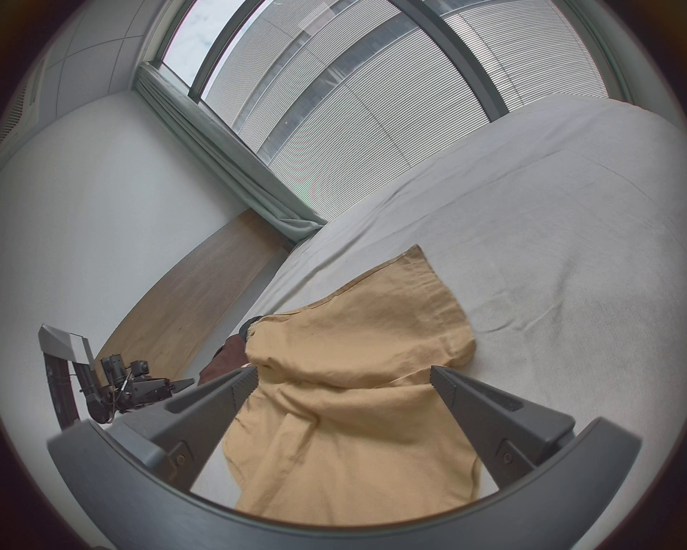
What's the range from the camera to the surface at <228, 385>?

6.5 cm.

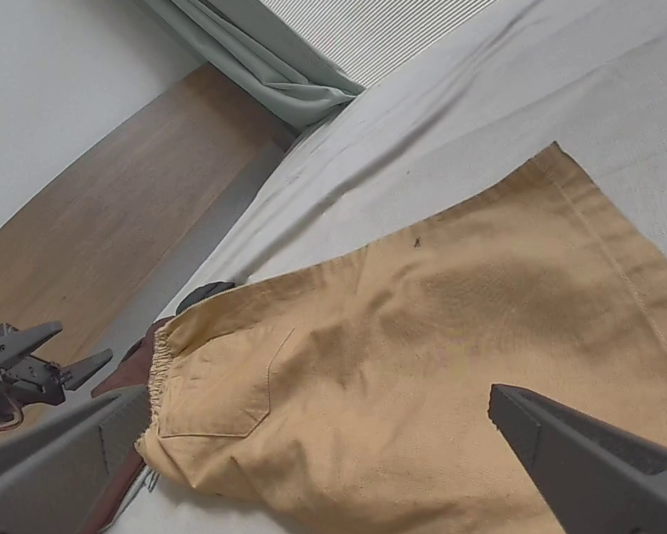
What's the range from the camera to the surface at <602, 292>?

14.8 cm.

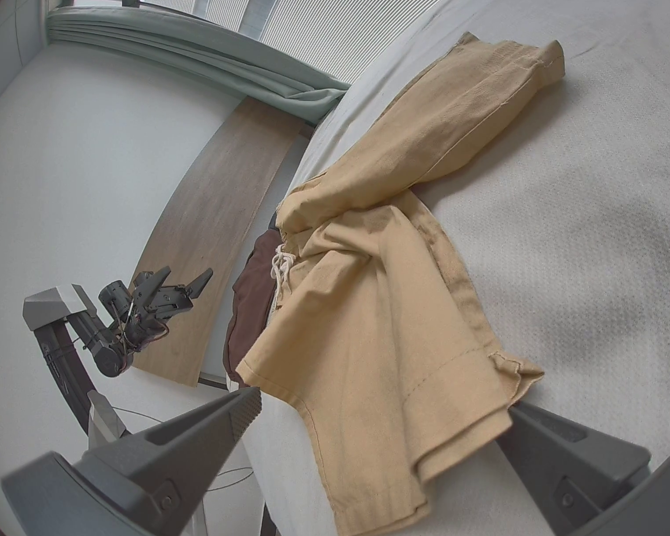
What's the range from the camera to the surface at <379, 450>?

11.3 cm.

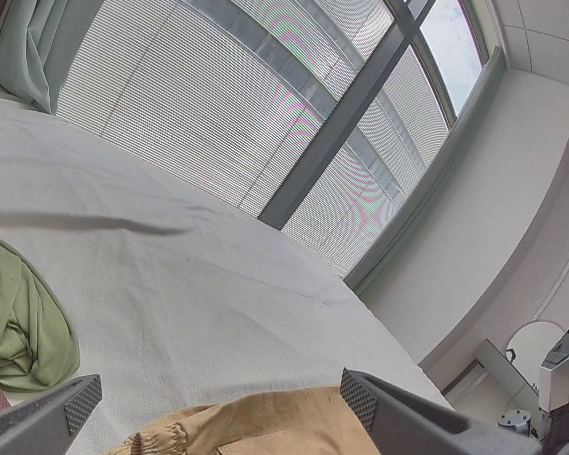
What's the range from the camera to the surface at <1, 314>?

11.0 cm.

